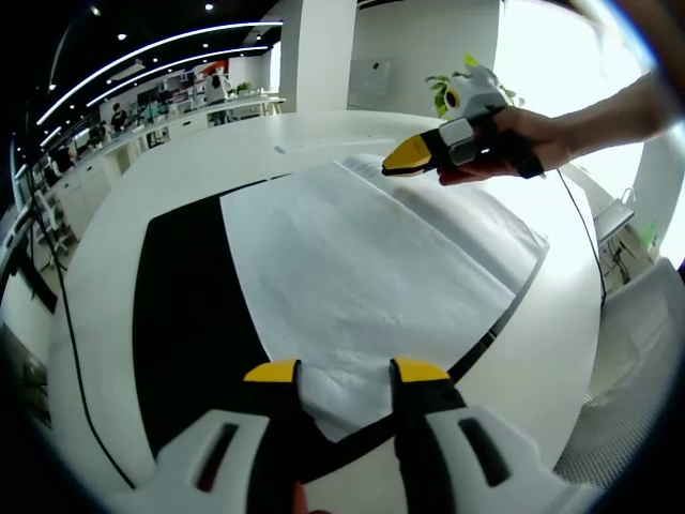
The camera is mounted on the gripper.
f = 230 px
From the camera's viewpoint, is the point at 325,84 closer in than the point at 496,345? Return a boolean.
False
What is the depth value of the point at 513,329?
Somewhere near 14.2 cm.
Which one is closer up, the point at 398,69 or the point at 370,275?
Should be the point at 370,275.
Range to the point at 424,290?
Around 16.3 cm.
